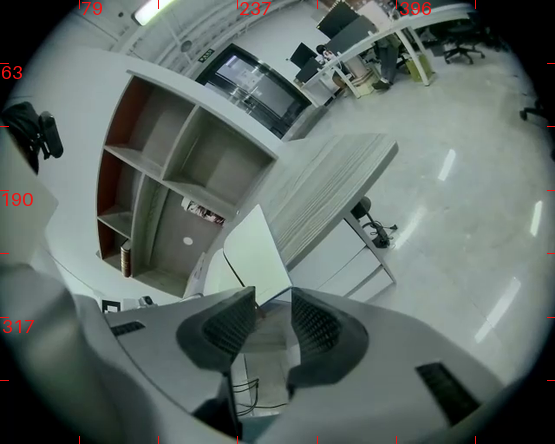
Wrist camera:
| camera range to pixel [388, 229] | 66 centimetres |
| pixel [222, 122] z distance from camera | 37 centimetres |
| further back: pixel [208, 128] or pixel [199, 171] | Pixel [199, 171] |
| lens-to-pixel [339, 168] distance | 13 centimetres |
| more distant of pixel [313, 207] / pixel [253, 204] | Pixel [253, 204] |
